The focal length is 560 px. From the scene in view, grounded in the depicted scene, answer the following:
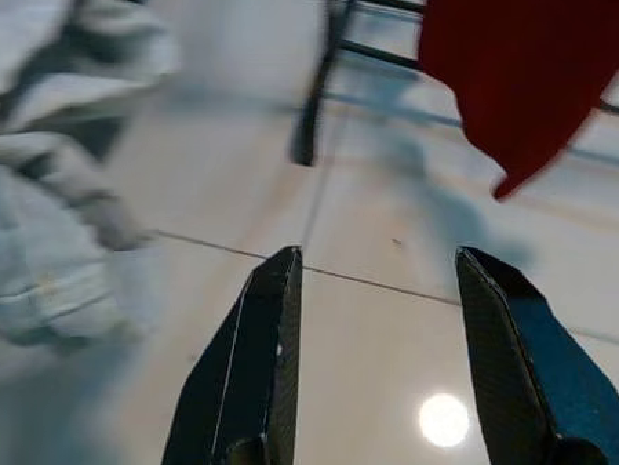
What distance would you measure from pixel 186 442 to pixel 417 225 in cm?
80.5

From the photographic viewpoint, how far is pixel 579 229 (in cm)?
84.4

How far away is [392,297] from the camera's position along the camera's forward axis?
81.1 centimetres

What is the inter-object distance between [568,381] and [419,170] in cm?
84.0

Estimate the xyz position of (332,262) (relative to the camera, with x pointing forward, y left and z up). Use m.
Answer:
(0.832, -0.035, -0.043)

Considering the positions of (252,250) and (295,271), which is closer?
(295,271)

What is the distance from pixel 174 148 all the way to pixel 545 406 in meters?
0.888

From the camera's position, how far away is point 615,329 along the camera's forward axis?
78.6 centimetres

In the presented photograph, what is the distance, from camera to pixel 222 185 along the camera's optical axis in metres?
0.880

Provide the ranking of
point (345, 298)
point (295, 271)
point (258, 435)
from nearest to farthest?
point (258, 435), point (295, 271), point (345, 298)

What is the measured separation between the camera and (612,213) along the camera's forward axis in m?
0.855

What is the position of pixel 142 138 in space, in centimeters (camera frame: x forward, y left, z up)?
(91.5, 27.2, 15.4)

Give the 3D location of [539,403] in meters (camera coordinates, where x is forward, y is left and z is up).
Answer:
(0.071, -0.029, -0.022)

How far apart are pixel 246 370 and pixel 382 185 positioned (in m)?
0.818

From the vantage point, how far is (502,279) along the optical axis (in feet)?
0.303

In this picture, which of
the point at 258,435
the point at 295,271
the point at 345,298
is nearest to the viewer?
the point at 258,435

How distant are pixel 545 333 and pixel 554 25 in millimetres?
527

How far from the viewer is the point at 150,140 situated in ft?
2.997

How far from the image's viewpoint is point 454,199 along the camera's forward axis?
0.871 meters

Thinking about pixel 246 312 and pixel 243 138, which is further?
pixel 243 138

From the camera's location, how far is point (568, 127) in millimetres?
565

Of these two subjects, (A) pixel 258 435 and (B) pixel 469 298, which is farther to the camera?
(B) pixel 469 298
